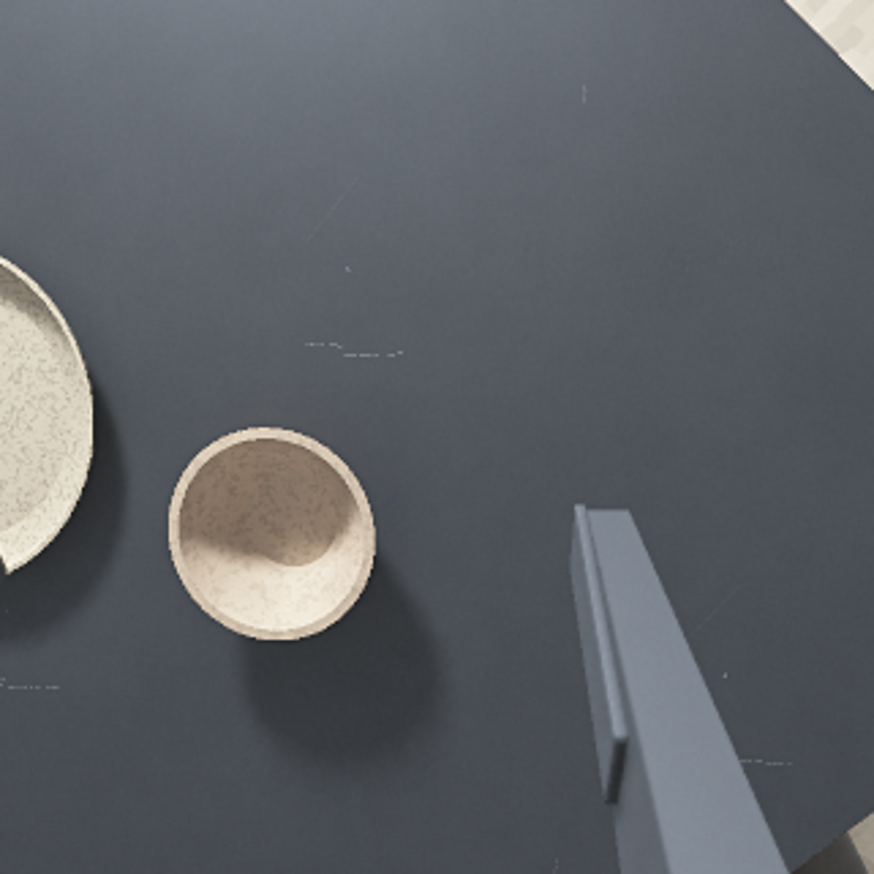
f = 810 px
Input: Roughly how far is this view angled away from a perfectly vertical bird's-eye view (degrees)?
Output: 14 degrees
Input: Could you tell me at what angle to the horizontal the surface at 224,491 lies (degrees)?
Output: 50 degrees
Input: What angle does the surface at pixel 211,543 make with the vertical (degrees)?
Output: 39 degrees
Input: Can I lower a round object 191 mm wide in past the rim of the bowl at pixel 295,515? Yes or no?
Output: No
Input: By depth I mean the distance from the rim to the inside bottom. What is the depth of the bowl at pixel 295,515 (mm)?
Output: 27 mm
